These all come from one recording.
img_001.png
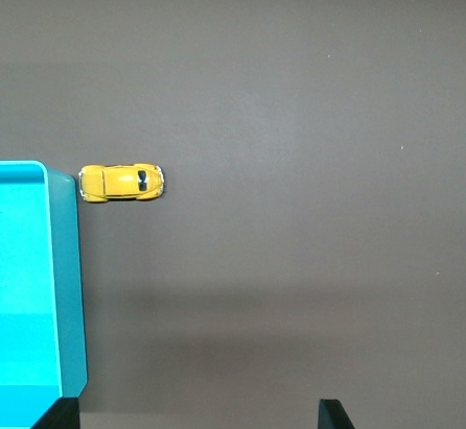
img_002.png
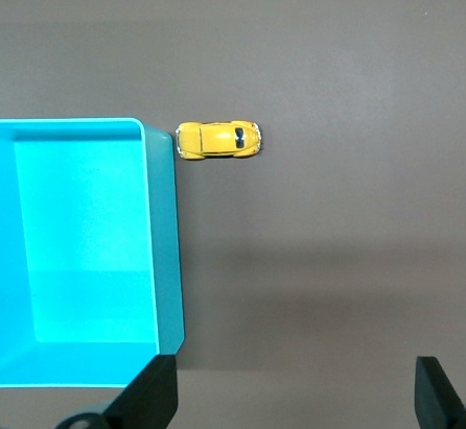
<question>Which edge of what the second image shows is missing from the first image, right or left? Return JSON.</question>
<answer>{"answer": "left"}</answer>
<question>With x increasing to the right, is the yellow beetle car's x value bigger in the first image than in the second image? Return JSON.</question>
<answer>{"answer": "no"}</answer>
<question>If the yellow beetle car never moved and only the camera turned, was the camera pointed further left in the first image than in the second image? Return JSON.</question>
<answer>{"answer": "no"}</answer>
